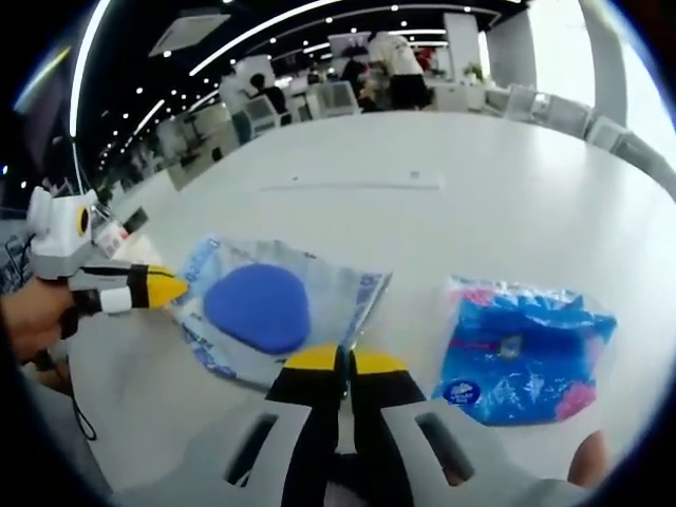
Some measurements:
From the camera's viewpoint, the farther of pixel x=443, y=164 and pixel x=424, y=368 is pixel x=443, y=164.
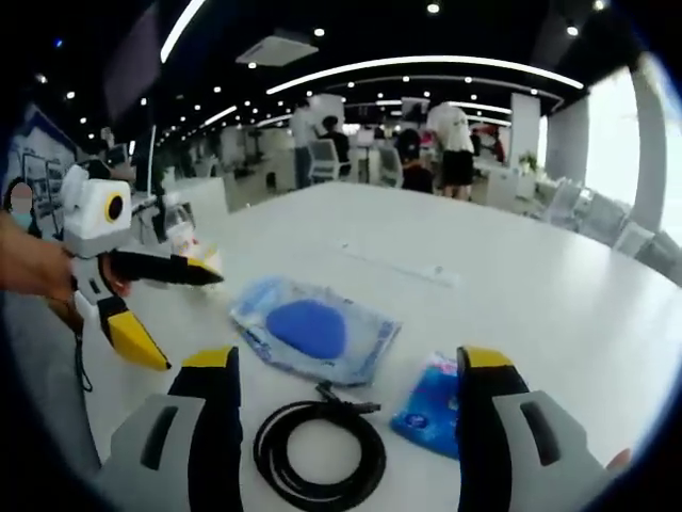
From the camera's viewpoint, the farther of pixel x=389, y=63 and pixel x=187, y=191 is pixel x=389, y=63.
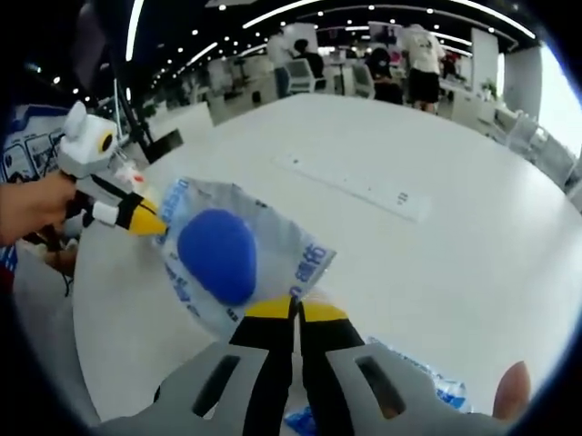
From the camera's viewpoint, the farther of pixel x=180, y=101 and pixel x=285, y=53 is pixel x=180, y=101.
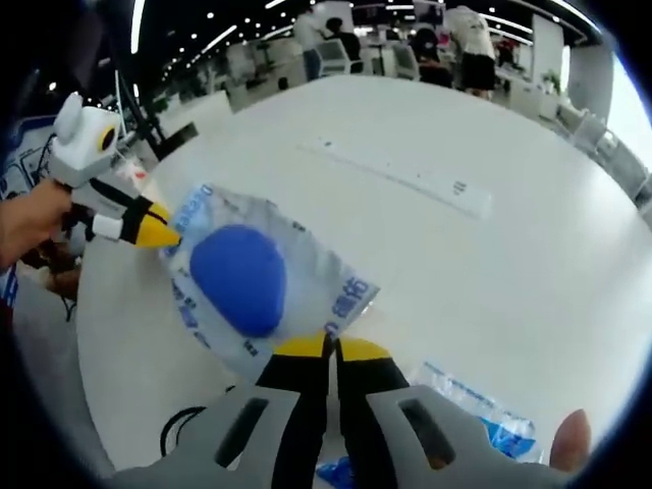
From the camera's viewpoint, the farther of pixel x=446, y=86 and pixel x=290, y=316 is pixel x=446, y=86.
